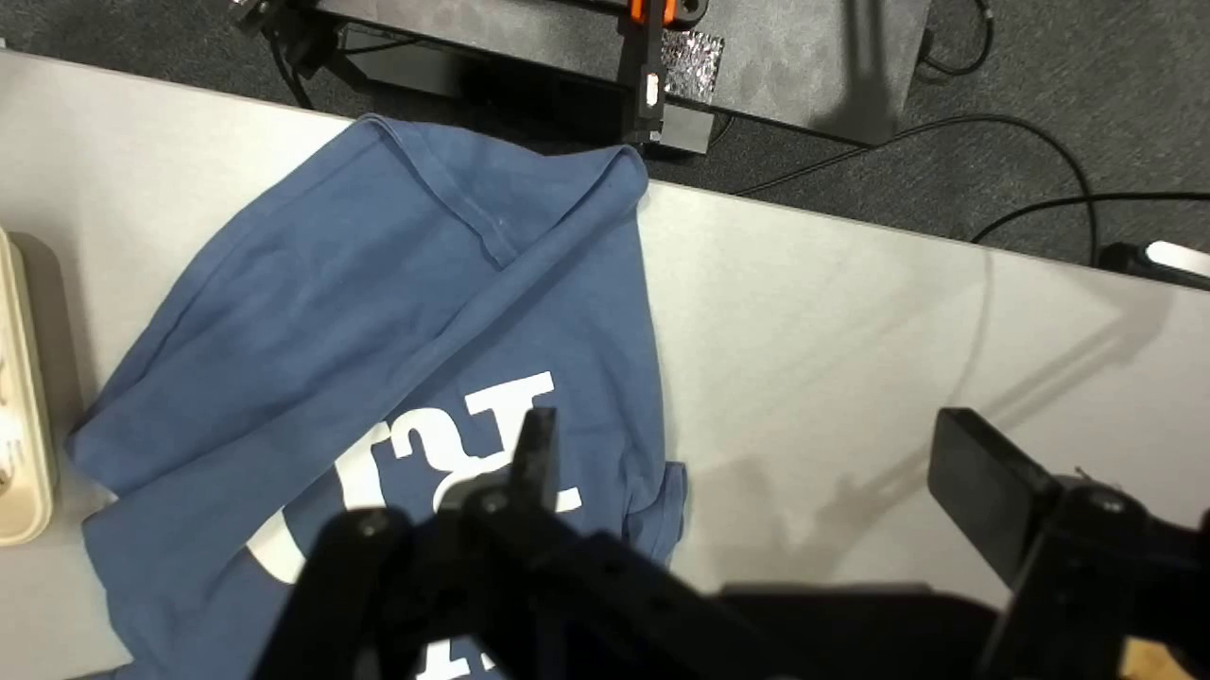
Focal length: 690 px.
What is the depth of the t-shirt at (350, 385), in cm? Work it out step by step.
True span ≈ 41.9 cm
Edge pixels: (69, 448), (651, 320)
Span in the image = sqrt((651 - 69)^2 + (448 - 320)^2) = 596 px
Distance = focal length * true span / span in the image = 690 * 41.9 / 596 = 48.5 cm
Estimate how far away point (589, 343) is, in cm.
51.2
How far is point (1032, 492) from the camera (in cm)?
12.4
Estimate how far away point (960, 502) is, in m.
0.146
